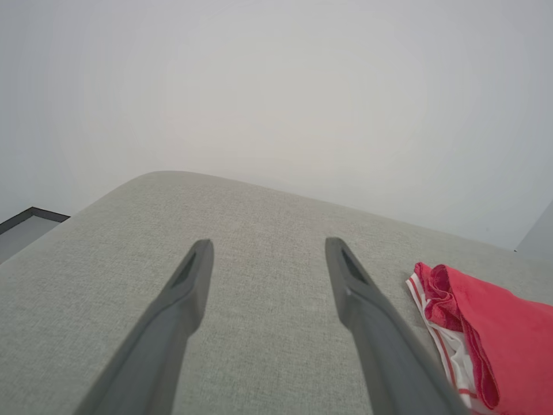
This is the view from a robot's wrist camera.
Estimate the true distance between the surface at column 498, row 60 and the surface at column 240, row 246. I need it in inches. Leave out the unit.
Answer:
23.9
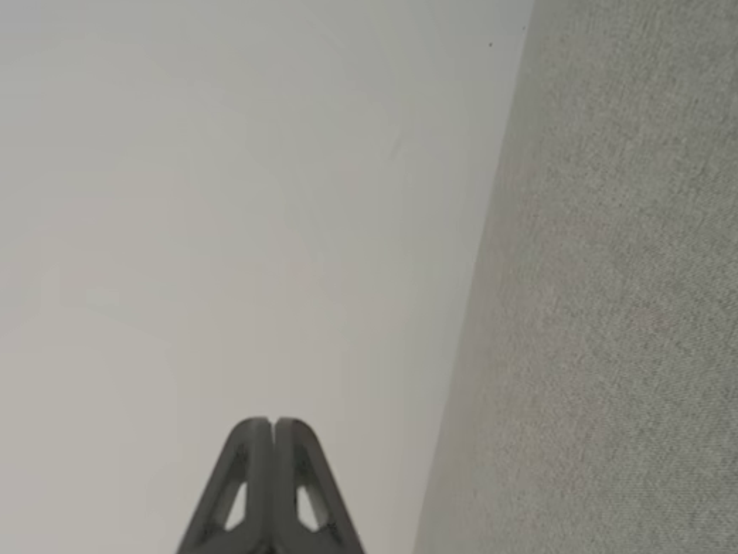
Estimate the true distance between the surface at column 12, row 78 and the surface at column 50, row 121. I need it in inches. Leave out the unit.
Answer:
1.6
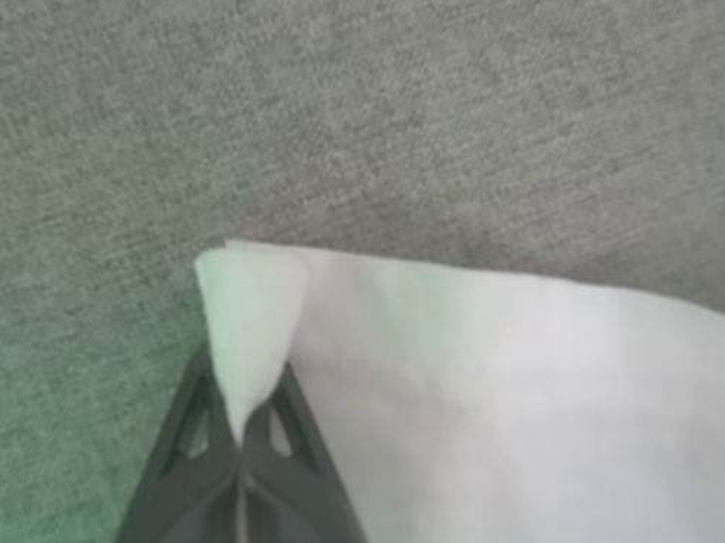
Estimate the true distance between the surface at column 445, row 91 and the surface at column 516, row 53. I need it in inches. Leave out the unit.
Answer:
0.6
